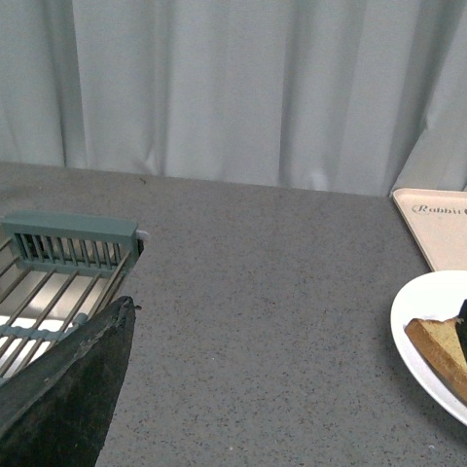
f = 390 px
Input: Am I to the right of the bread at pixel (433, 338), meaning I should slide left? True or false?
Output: False.
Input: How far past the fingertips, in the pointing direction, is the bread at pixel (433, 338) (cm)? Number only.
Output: 19.2
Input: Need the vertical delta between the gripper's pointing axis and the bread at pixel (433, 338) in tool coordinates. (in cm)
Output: down: 19.5
